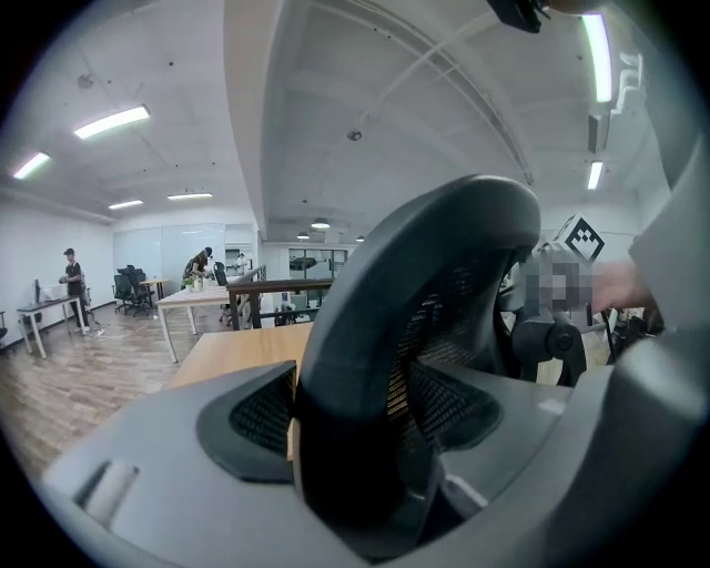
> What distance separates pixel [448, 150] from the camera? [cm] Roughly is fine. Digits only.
269
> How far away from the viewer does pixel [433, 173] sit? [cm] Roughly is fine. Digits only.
364
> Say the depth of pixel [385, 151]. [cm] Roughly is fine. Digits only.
296
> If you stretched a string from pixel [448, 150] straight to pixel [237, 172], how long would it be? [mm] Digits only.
5175
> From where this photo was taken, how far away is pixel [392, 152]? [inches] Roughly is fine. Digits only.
118
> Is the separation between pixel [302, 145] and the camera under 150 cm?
No
